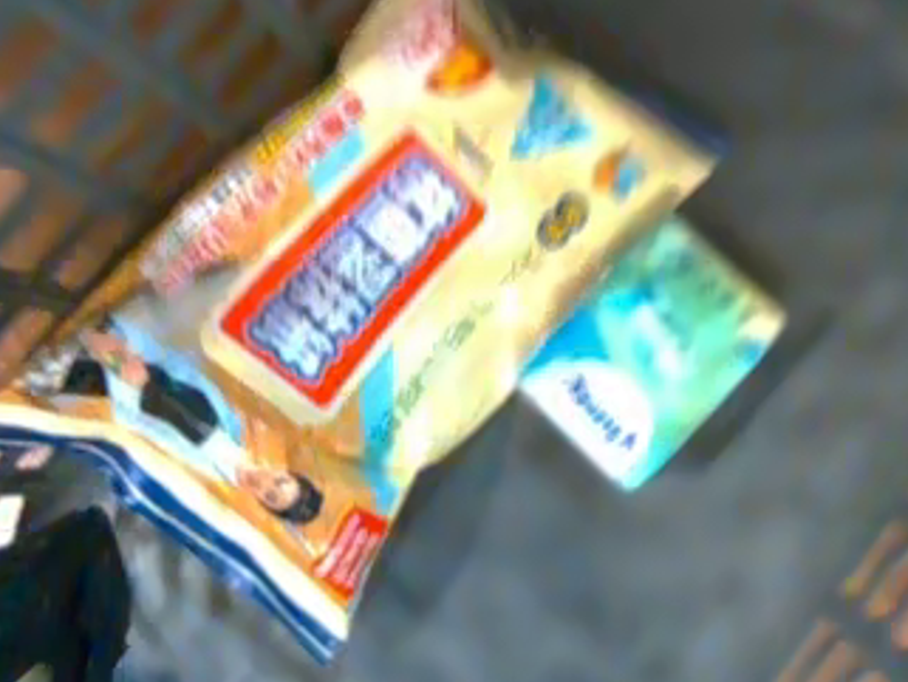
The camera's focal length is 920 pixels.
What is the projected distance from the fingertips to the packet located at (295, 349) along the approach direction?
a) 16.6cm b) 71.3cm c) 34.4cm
a) 16.6cm
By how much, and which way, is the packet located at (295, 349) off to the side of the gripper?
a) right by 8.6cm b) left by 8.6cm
b) left by 8.6cm
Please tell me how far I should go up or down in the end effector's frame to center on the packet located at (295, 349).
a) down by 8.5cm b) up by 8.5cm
a) down by 8.5cm
